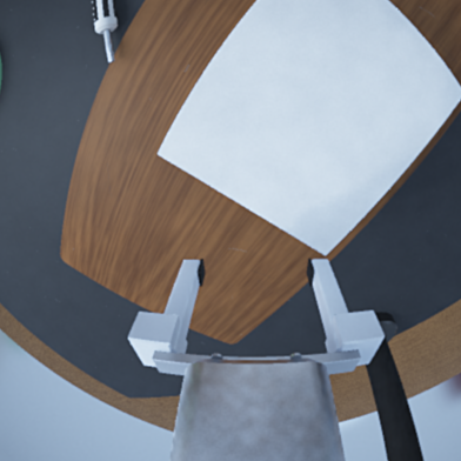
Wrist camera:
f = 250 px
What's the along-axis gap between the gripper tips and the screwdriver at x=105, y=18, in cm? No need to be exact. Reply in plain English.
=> Ignoring sideways offset, the screwdriver at x=105, y=18 is ahead of the fingertips along the gripper's axis by 5 cm.
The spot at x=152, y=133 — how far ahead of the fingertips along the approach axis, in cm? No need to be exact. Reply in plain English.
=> For the fingertips to be even with the spot at x=152, y=133, the arm must advance 7 cm.
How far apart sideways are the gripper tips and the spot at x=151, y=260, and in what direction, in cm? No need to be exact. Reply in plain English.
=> In the left-right direction, the spot at x=151, y=260 is displaced from the claw by 12 cm left.
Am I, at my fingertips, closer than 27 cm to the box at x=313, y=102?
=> Yes
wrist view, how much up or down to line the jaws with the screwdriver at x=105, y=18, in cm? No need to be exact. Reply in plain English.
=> Relative to where the jaws point in the wrist view, the screwdriver at x=105, y=18 is 20 cm up.
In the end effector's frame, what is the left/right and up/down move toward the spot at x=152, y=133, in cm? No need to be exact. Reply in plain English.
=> Lining the jaws up with the spot at x=152, y=133 requires a translation of 9 cm left and 9 cm up.
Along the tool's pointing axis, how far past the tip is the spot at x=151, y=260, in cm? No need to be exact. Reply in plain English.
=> The axial distance from the jaws to the spot at x=151, y=260 is 8 cm.
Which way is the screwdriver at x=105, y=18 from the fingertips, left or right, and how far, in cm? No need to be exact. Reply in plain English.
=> The lateral shift required before the jaws line up with the screwdriver at x=105, y=18 is 12 cm left.
